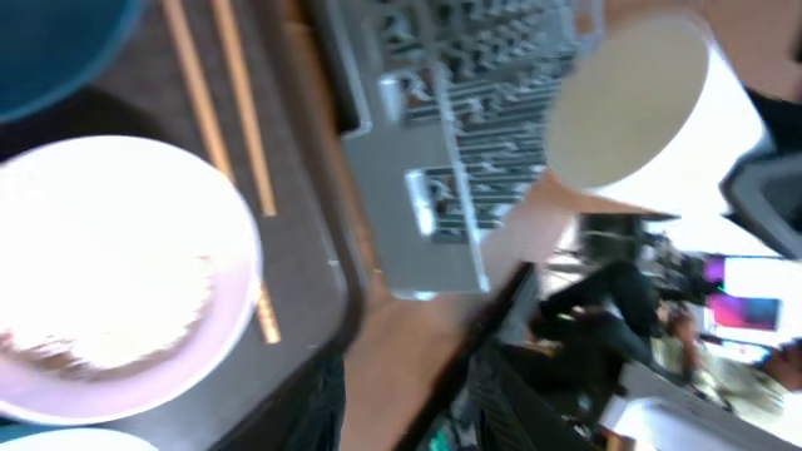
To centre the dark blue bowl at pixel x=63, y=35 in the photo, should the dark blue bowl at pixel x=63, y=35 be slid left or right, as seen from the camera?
Right
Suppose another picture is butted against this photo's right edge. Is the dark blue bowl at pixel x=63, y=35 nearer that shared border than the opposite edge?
No
